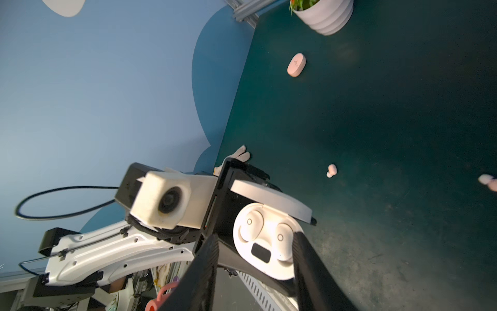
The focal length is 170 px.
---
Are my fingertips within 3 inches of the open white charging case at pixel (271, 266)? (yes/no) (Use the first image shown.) Yes.
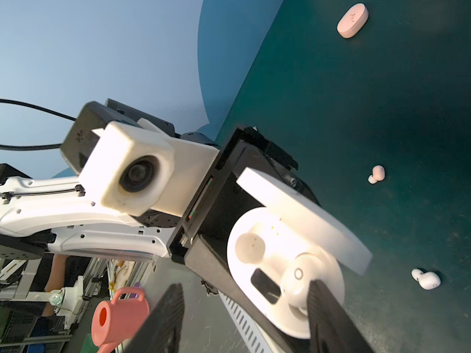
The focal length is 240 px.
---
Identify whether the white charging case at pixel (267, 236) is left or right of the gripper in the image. right
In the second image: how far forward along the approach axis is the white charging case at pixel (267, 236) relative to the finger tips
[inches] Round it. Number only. 1
